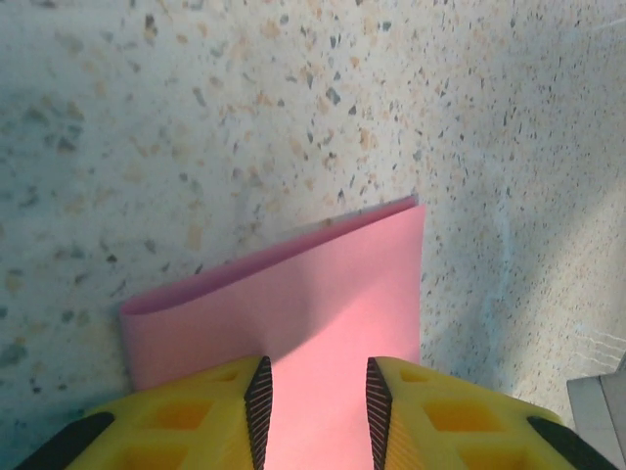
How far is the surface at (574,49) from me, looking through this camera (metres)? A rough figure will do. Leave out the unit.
0.19
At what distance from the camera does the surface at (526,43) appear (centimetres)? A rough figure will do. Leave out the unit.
16
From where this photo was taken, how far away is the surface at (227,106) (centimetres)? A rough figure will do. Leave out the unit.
8
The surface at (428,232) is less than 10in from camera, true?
yes
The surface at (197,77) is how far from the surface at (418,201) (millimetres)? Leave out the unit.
81
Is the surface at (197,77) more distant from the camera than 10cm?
no
